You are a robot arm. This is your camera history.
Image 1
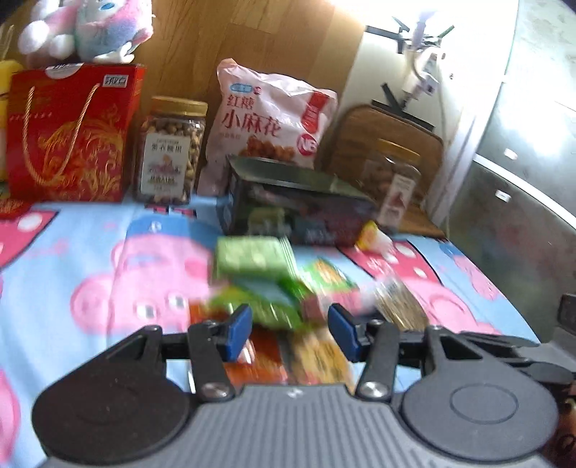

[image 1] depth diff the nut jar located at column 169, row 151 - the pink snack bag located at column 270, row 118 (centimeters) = -8
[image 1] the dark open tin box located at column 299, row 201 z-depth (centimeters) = 33
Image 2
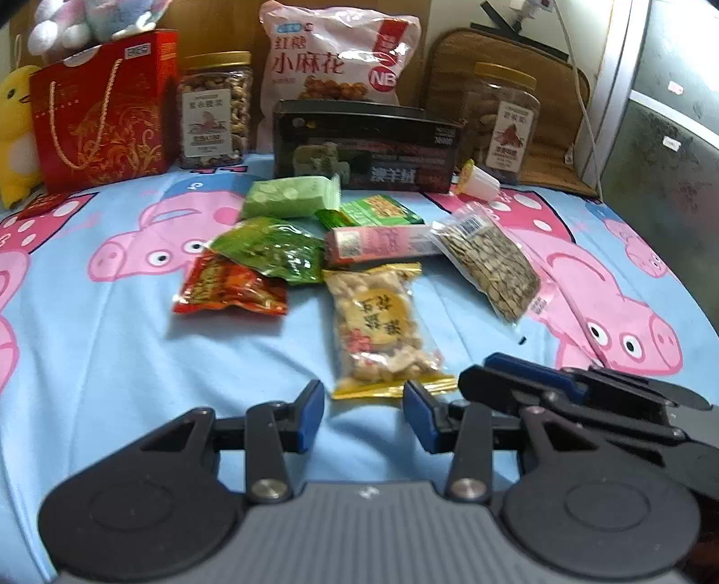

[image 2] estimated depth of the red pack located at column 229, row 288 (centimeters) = 20
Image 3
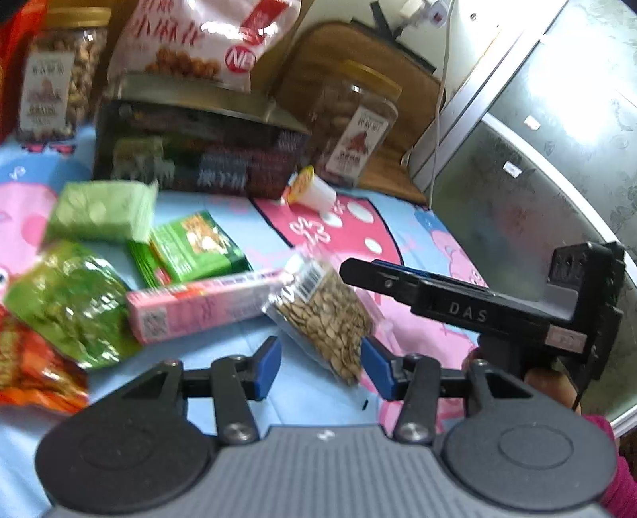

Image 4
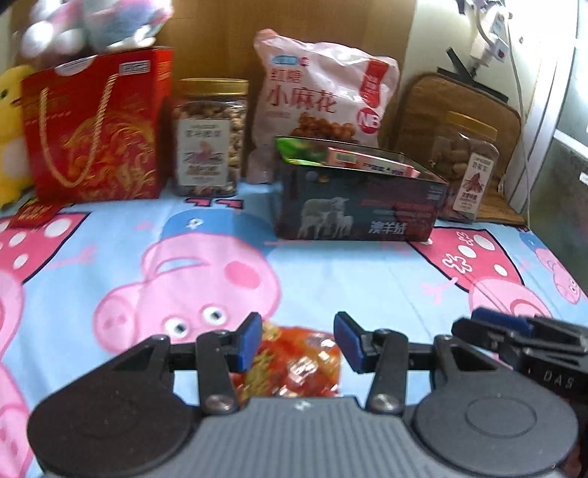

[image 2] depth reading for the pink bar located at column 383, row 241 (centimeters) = 23
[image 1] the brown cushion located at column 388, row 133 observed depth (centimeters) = 56
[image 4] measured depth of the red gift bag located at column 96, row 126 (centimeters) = 26
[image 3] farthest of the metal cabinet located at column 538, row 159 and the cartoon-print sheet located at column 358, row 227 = metal cabinet
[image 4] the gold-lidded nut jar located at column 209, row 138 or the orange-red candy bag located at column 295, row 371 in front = orange-red candy bag
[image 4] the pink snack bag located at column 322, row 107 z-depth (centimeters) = 37
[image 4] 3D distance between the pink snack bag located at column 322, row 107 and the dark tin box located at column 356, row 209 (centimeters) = 17
